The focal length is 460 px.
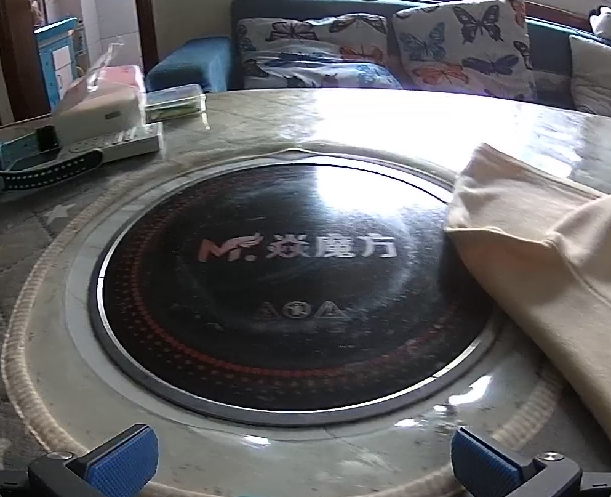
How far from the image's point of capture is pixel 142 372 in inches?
7.38

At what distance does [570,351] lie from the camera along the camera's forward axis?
17.0 cm

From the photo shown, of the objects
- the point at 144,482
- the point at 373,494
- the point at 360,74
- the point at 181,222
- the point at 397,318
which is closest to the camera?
the point at 144,482

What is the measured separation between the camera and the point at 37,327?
0.209 meters

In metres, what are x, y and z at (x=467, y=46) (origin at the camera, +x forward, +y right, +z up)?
(1.721, 0.675, 0.883)

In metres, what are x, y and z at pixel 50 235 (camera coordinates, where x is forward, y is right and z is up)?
(0.284, -0.178, 0.015)

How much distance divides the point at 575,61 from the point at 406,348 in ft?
7.340

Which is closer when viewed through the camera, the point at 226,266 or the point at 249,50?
the point at 226,266

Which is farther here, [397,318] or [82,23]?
[82,23]

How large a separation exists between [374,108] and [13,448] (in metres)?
0.446

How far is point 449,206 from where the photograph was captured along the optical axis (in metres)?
0.284

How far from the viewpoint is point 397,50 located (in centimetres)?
179.6

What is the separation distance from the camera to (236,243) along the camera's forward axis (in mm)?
268

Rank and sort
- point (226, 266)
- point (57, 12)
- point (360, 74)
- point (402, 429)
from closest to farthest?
point (402, 429), point (226, 266), point (360, 74), point (57, 12)

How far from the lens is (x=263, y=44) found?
1710 mm

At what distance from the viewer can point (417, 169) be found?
35.0cm

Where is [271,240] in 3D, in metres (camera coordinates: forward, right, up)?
(0.270, -0.020, 0.005)

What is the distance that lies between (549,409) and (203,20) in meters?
2.103

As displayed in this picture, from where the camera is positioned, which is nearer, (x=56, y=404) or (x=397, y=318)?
(x=56, y=404)

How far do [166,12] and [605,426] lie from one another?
2179mm

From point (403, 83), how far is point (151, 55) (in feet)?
3.771

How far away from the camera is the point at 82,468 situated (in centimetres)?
8.8

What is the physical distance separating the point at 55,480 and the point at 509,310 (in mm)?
200
